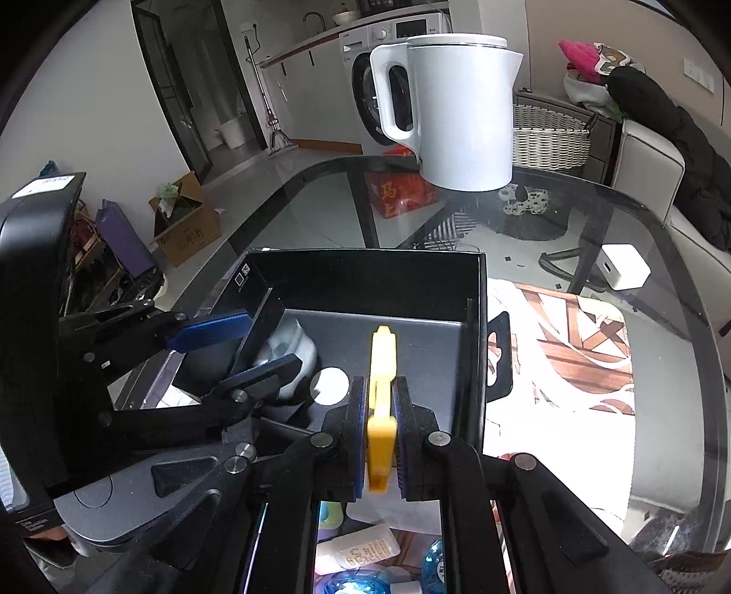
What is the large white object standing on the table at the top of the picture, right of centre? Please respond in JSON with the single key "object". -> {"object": "kettle"}
How far is the yellow plastic clip @ (382,379) to the spot at (456,87)? Tell me briefly. -> I get 33 centimeters.
how far is the spot at (247,235) from the spot at (293,180) in real life
Tell me briefly. -> roughly 16 centimeters
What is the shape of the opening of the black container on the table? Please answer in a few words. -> Roughly rectangular
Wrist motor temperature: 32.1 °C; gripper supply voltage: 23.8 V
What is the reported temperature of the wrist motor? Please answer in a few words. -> 32.1 °C
How much distance separates the camera from the spot at (520,417)? Tell me briefly. -> I'd estimate 16 centimeters.
In this picture, how far from the camera is the yellow plastic clip @ (382,379)? Tell me briefly. -> 12 centimeters.
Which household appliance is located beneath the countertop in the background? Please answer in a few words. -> A washing machine
